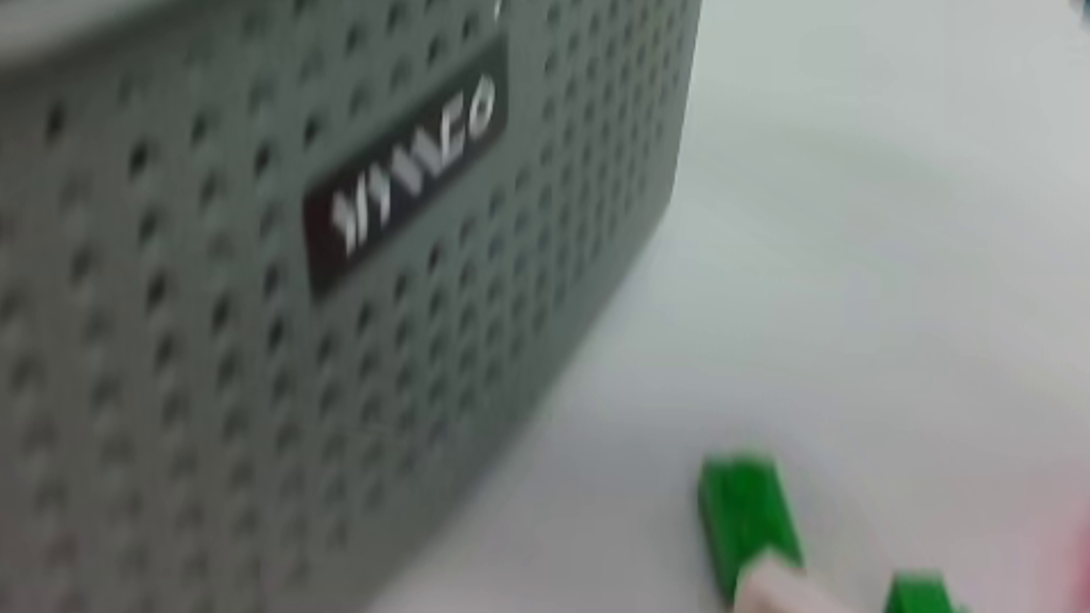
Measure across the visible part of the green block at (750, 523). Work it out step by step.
Physical size ~ 1.7 cm
Edges: (705, 535), (787, 515)
Size in pixels = sqrt((787 - 705)**2 + (535 - 515)**2) = 84 px
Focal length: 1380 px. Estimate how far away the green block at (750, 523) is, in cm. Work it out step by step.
Distance from the camera = focal length * physical size / size in pixels = 1380 * 1.7 / 84 = 27.9 cm
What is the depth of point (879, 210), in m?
0.406
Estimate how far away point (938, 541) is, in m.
0.294
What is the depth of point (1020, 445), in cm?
32.1
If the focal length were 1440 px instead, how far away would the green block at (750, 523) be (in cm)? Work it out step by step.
Distance from the camera = focal length * physical size / size in pixels = 1440 * 1.7 / 84 = 29.1 cm
